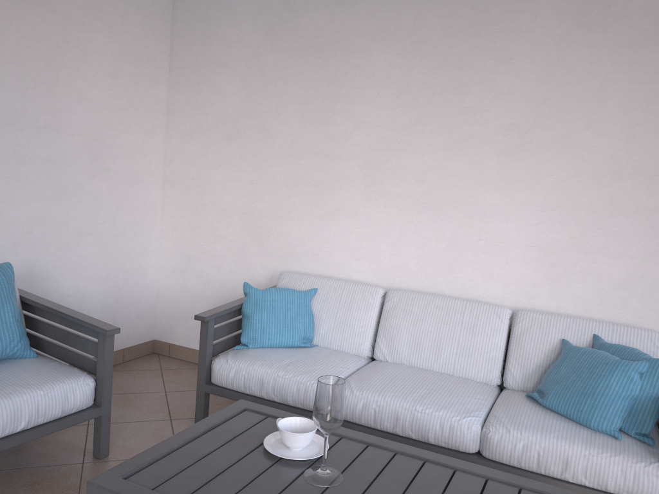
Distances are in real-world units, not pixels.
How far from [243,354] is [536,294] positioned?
5.03ft

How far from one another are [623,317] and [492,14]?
5.46ft

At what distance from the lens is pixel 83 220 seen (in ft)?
11.1

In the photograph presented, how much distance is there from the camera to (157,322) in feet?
13.2

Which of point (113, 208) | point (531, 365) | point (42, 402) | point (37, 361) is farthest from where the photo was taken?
point (113, 208)

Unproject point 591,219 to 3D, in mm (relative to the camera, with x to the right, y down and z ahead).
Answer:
(1293, -135, 2814)

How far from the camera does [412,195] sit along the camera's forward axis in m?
3.19

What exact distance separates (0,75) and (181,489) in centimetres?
234

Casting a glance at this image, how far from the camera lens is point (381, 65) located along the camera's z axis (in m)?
3.22

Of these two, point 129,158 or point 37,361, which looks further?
point 129,158

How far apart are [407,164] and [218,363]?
1476 millimetres

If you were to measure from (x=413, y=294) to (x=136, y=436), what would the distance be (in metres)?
1.56

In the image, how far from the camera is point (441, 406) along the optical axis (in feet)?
7.95

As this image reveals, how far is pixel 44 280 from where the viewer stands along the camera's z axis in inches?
125

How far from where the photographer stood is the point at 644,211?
107 inches

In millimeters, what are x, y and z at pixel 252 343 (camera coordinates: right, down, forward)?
(-401, 502, 2978)

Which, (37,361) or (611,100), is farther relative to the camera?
(611,100)

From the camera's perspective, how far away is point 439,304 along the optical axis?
2.95 m

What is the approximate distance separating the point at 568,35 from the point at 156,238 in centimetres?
281

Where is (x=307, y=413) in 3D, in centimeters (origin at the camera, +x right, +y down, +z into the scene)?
(-10, 77, 263)

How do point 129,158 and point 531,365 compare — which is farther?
point 129,158

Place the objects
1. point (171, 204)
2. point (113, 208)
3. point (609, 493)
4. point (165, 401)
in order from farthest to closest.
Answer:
point (171, 204), point (113, 208), point (165, 401), point (609, 493)

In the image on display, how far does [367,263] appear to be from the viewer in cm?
333
